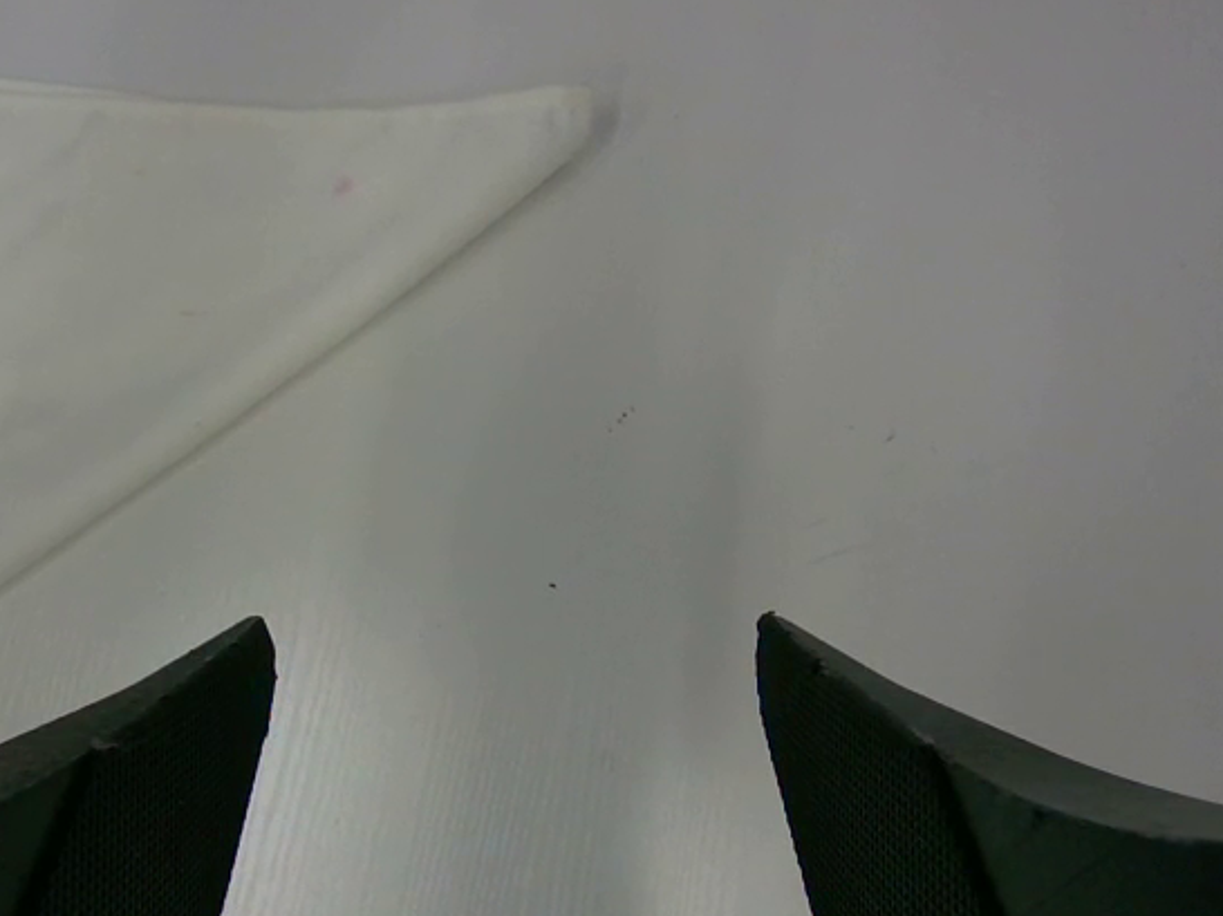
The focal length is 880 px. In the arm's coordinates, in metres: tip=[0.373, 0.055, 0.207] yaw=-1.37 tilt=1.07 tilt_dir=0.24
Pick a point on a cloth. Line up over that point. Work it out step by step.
Cloth: at (63, 283)
Going straight down, the gripper lands at: (554, 654)
Offset right in the image ~ -0.216 m
Offset up in the image ~ 0.164 m
Image right, in the arm's axes = (cos(yaw), sin(yaw)) = (cos(-1.37), sin(-1.37)) = (0.199, -0.980)
Image up, in the arm's axes = (-sin(yaw), cos(yaw)) = (0.980, 0.199)
Move = offset right * image right + offset up * image up = -0.216 * (0.199, -0.980) + 0.164 * (0.980, 0.199) = (0.118, 0.244) m
New position = tip + move = (0.373, 0.055) + (0.118, 0.244) = (0.491, 0.299) m
Length of the move = sqrt(0.118**2 + 0.244**2) = 0.271 m
Lined up to begin with (within 0.02 m)? 0.271 >= 0.02, so no
